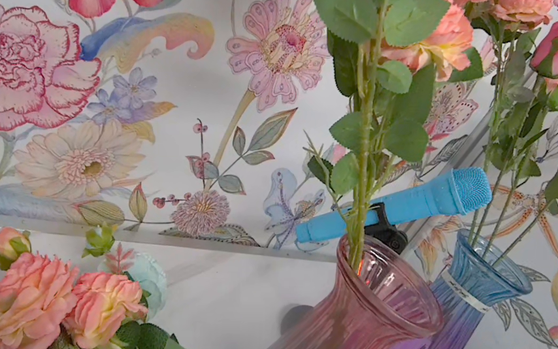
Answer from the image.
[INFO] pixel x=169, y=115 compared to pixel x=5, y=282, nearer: pixel x=5, y=282
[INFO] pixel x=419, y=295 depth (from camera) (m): 0.390
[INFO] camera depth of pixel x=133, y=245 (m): 0.547
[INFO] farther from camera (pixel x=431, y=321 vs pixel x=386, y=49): pixel x=431, y=321
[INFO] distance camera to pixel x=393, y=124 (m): 0.312
